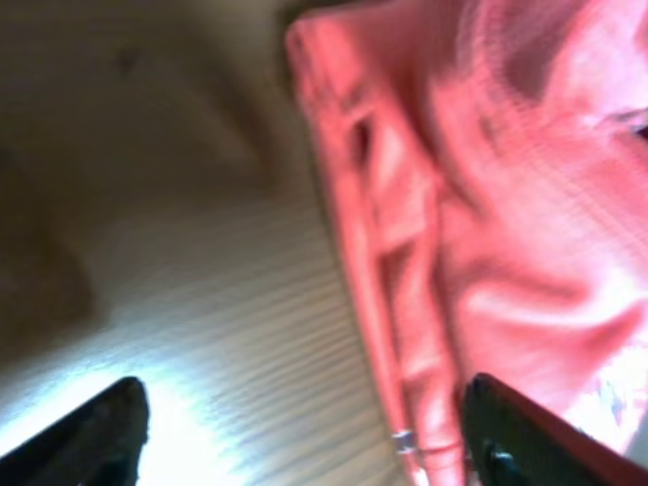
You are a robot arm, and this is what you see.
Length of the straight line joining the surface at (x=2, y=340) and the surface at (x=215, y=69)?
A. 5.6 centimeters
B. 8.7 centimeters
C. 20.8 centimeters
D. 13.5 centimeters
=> B. 8.7 centimeters
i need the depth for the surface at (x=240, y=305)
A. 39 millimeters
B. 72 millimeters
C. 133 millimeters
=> C. 133 millimeters
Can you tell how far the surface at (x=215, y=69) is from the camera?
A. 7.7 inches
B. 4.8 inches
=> B. 4.8 inches
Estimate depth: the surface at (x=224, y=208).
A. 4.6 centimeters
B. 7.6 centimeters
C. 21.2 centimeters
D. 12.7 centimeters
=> D. 12.7 centimeters
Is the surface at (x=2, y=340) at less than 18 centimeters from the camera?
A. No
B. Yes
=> B. Yes
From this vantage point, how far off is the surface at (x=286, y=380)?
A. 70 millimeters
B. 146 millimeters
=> B. 146 millimeters
